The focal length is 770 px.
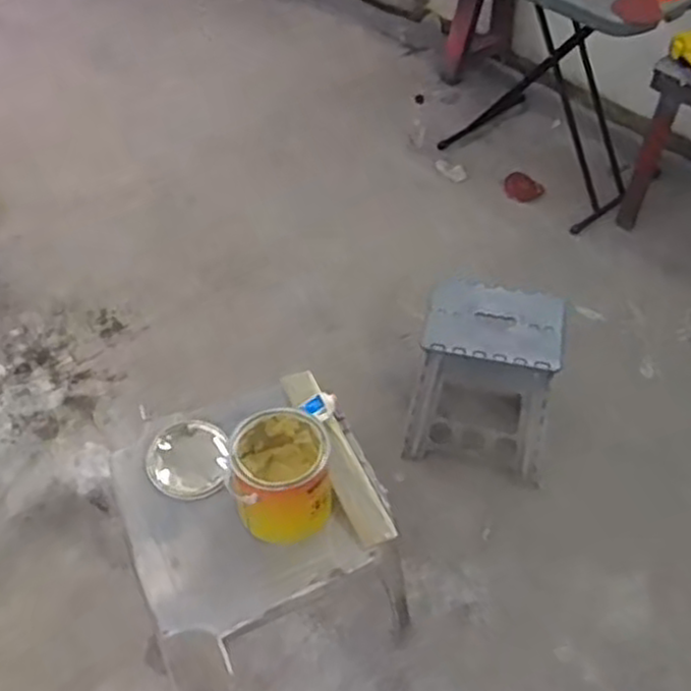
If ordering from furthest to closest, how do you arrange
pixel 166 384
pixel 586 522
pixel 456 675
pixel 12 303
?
pixel 12 303, pixel 166 384, pixel 586 522, pixel 456 675

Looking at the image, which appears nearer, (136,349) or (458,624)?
(458,624)

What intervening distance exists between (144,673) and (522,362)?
3.284 ft

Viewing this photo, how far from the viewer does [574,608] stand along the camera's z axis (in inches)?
64.36

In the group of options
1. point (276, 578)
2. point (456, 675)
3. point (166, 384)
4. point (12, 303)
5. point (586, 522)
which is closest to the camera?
point (276, 578)

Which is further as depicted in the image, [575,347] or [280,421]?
[575,347]

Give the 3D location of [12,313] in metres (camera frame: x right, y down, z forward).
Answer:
(-0.998, -0.095, 2.298)

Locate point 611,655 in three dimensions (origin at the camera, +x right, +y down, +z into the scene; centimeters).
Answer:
(54.6, 63.9, 159.3)

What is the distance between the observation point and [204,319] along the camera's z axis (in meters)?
2.385

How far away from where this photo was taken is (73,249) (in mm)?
2431

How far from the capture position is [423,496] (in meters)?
1.861

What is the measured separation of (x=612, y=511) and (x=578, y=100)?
1467 millimetres

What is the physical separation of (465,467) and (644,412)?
21.67 inches

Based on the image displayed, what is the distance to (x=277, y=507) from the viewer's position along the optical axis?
1288 mm

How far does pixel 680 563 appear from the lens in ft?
5.703

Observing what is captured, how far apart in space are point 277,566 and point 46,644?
2.196 feet

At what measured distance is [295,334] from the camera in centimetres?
228.7

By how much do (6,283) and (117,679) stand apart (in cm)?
132.6

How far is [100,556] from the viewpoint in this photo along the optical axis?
174.3cm

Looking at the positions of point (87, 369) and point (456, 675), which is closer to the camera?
point (456, 675)

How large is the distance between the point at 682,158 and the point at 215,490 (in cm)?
203.7

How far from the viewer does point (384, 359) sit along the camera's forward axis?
2206 mm

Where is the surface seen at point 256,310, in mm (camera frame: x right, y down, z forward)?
(-267, -104, 2319)
